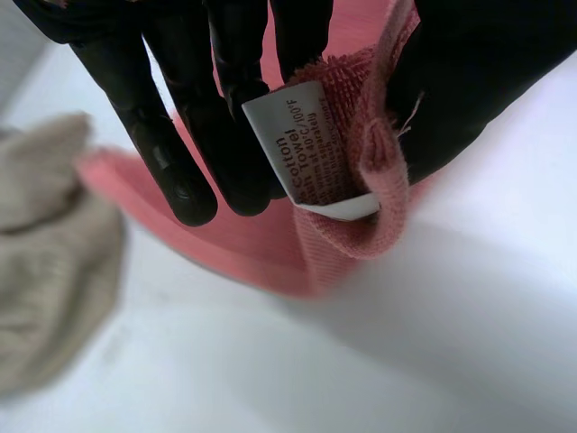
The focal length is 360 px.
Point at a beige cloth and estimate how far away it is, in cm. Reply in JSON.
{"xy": [45, 262], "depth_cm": 23.4}
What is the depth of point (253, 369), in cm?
19.8
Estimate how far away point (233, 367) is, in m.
0.202
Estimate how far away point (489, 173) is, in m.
0.194
